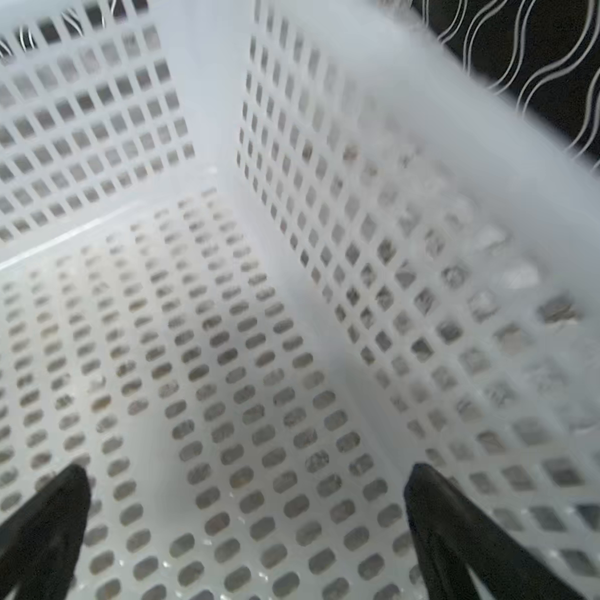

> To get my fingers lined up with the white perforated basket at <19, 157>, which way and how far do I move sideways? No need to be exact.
Left: 0.14 metres.
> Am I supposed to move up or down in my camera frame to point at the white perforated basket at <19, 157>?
Up.
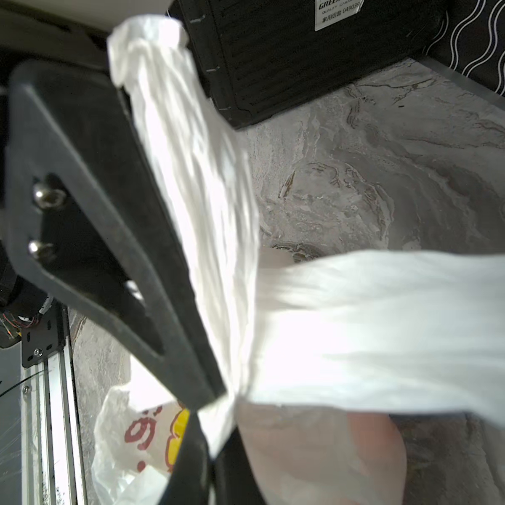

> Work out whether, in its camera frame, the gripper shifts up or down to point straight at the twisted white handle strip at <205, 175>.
Up.
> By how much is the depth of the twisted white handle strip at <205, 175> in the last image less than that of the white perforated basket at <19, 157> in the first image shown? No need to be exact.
0.13 metres.
